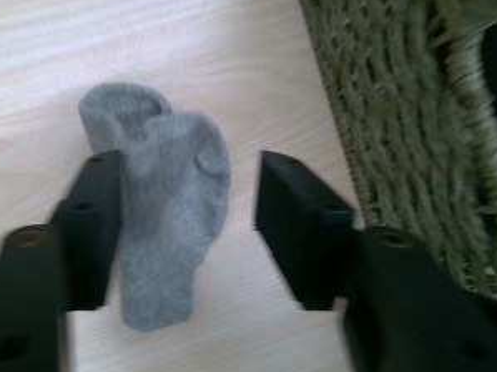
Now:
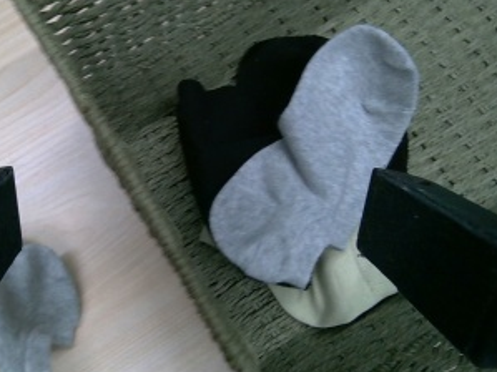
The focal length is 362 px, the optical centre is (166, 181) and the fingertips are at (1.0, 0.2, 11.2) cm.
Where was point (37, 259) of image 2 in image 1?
[189, 139]
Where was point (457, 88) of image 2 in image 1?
out of view
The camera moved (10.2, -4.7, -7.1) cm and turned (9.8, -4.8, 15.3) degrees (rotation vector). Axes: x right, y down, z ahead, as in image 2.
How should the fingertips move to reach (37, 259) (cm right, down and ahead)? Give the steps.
Same point in image 1: (189, 139)
Lens distortion: small
With the camera's turn undone = (189, 139) rotated by (-9.8, 4.8, -15.3) degrees = (215, 192)
Parallax in x = 215 - 37 = 178 px
Pixels from centre = 215 - 166 = 49 px
Depth = (focal length * move right - pixels from centre * move ahead) / parallax = (362 * 10.2 - 49 * (-7.1)) / 178 = (3692.4 - (-347.9)) / 178 = 4040.3 / 178 = 22.7 cm
Right of the camera = (x - centre x) * depth / focal length = (37 - 166) * 22.7 / 362 = -8.1 cm
Down from the camera = (y - centre y) * depth / focal length = (259 - 181) * 22.7 / 362 = 4.9 cm
From the fingertips = (right, down, depth) - fingertips = (-8.1, 4.9, 22.7) - (1.0, 0.2, 11.2) = (-9.1, 4.7, 11.5) cm
Between the fingers? no
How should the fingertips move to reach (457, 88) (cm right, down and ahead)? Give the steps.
Same point in image 1: out of view, so can't triangulate
Depth by eye: about 25.3 cm
Right of the camera: about 20.6 cm
Down from the camera: about -6.6 cm
From the fingertips = (right, down, depth) - fingertips = (20.6, -6.6, 25.3) - (1.0, 0.2, 11.2) = (19.6, -6.8, 14.1) cm
Between the fingers? no
